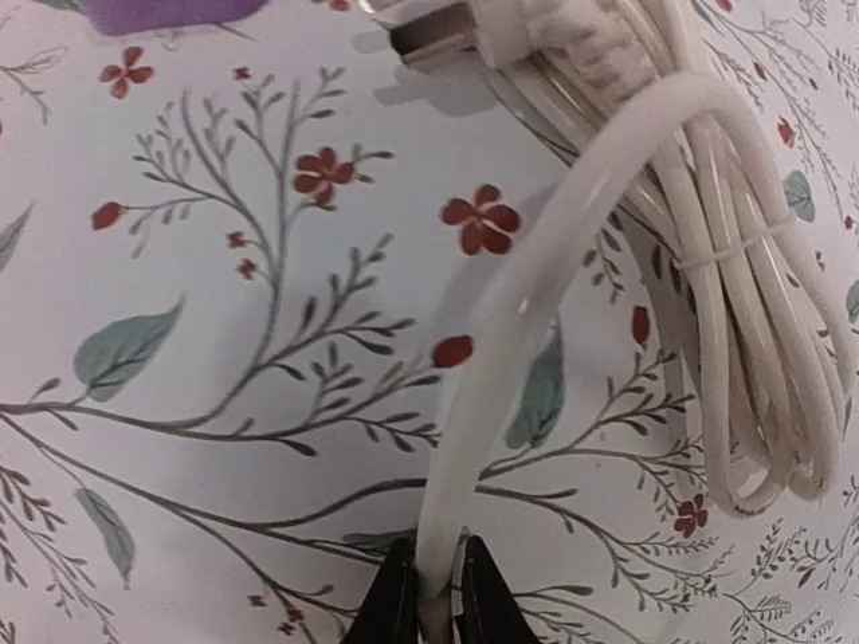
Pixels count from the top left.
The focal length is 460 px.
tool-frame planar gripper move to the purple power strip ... Left by 8.0 centimeters, up by 12.3 centimeters
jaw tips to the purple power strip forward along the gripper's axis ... 4.0 centimeters
